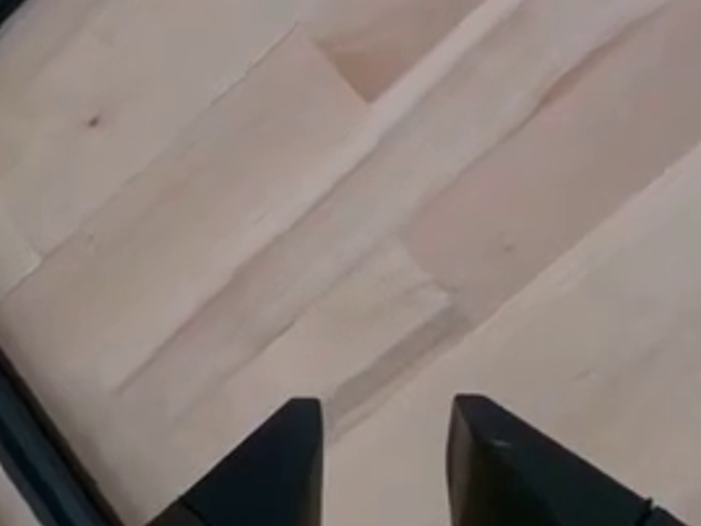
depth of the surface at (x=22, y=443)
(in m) The depth is 0.340 m.
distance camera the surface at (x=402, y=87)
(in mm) Looks like 343 mm.
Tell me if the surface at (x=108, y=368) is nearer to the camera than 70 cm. yes
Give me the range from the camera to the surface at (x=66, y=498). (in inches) It's about 13.1 in away.
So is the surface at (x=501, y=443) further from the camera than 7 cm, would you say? yes
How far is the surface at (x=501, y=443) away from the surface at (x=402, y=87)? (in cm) Straight line: 26.8 cm.
